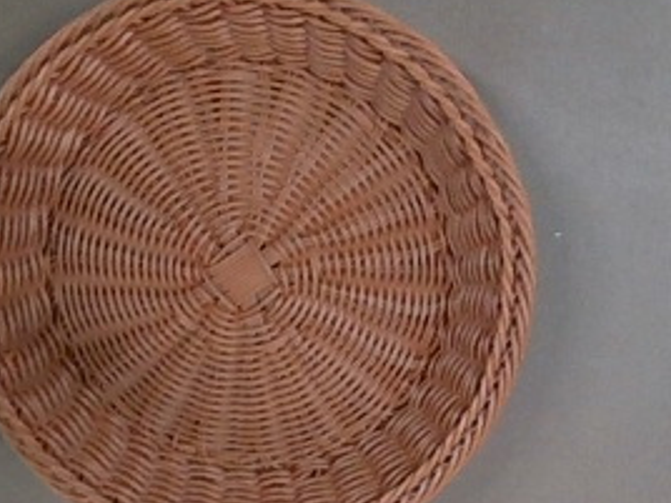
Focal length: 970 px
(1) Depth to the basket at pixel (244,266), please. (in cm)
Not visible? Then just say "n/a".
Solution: 51.7 centimetres
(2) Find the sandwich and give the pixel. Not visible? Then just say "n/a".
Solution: n/a
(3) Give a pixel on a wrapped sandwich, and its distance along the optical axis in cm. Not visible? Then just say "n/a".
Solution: n/a
